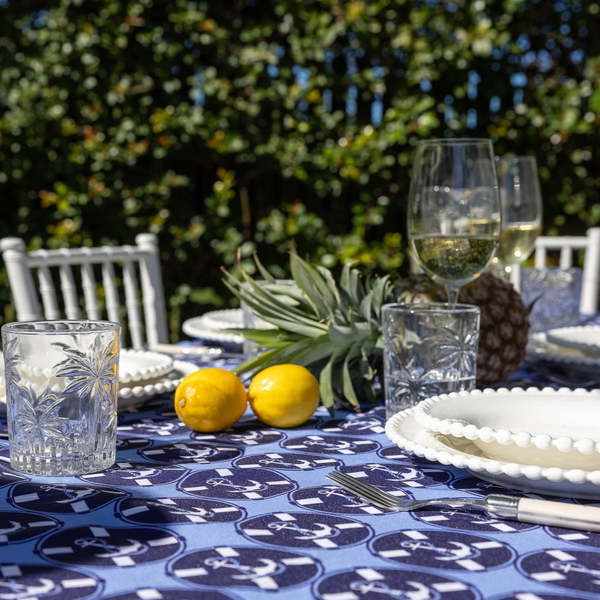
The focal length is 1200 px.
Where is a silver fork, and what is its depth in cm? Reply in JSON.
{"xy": [391, 499], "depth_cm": 89.6}
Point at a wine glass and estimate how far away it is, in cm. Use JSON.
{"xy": [453, 210], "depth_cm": 117.6}
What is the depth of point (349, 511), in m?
0.887
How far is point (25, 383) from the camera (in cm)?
94.5
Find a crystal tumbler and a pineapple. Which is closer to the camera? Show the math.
Crystal tumbler: at (428, 352), depth: about 110.6 cm
Pineapple: at (355, 324), depth: about 122.2 cm
Compare the depths: 110.6 < 122.2
Closer: crystal tumbler
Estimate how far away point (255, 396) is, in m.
1.119
